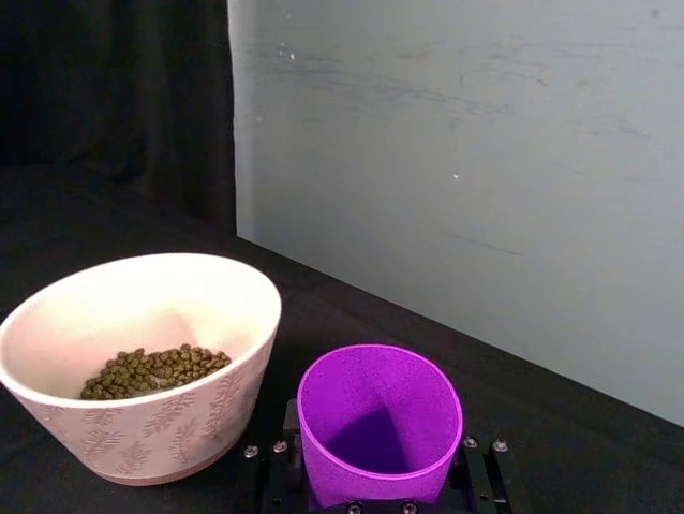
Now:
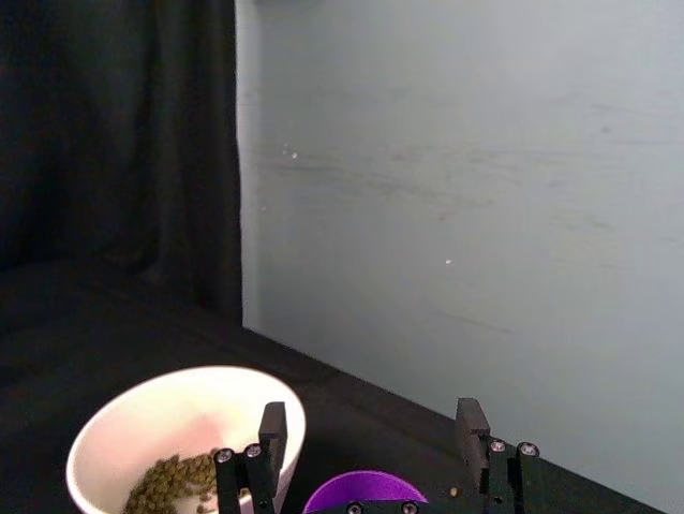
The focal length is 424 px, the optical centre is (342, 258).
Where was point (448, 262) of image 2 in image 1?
[456, 176]
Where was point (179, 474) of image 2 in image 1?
[143, 368]
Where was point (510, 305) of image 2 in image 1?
[520, 224]
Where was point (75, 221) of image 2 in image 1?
[51, 122]
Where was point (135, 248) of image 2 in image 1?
[119, 156]
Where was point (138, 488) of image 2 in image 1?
[96, 379]
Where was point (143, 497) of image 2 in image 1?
[99, 387]
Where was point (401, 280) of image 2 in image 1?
[403, 197]
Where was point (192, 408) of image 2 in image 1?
[158, 298]
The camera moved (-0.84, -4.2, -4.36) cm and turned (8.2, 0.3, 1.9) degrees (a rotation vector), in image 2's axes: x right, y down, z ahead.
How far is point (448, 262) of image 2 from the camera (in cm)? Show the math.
Same point in image 1: (456, 176)
Lens distortion: small
Without the rotation = (456, 176) rotated by (-8.2, -0.3, -1.9) degrees = (450, 234)
Shift in y = 234 − 262 = -28 px
Pixels from centre = 234 − 258 = -24 px
Depth = (focal length × move down − pixels from centre × move ahead) / shift = (424 × (-4.2) − (-24) × (-4.36)) / (-28) = (-1780.8 − 104.64) / (-28) = -1885.44 / (-28) = 67.3 cm
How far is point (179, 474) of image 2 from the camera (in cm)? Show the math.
Same point in image 1: (143, 368)
Lens distortion: small
Without the rotation = (143, 368) rotated by (-8.2, -0.3, -1.9) degrees = (135, 443)
Shift in x = 135 − 179 = -44 px
Pixels from centre = 135 − 342 = -207 px
Depth = (focal length × move right − pixels from centre × move ahead) / shift = (424 × (-0.84) − (-207) × (-4.36)) / (-44) = (-356.16 − 902.52) / (-44) = -1258.68 / (-44) = 28.6 cm
